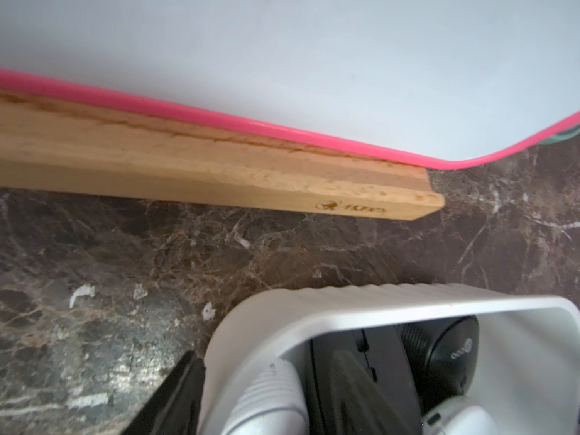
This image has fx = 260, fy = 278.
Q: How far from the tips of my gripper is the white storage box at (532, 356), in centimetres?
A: about 20.2 centimetres
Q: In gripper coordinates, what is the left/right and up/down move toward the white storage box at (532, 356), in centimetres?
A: 18.1 centimetres right, then 7.1 centimetres down
